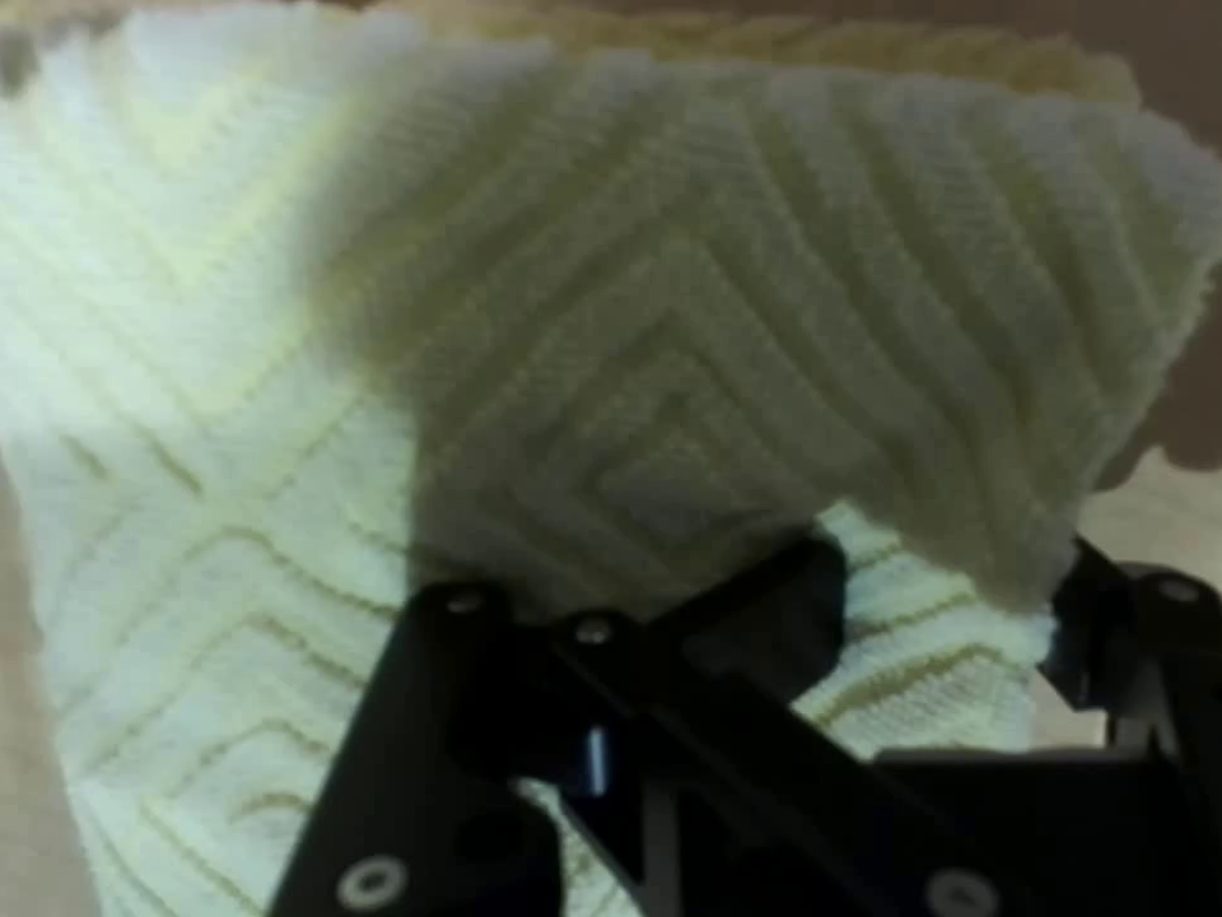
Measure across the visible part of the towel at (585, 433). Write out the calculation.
True size ≈ 16.7 cm
Opposite edges: (10, 477), (1156, 390)
Size in pixels = sqrt((1156 - 10)^2 + (477 - 390)^2) = 1149 px
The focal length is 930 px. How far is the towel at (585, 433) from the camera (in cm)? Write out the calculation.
Depth = focal length * true size / size in pixels = 930 * 16.7 / 1149 = 13.5 cm
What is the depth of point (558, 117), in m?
0.121
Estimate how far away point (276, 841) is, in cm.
14.4
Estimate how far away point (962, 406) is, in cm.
13.4
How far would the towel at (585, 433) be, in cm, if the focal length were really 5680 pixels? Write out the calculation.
Depth = focal length * true size / size in pixels = 5680 * 16.7 / 1149 = 82.6 cm
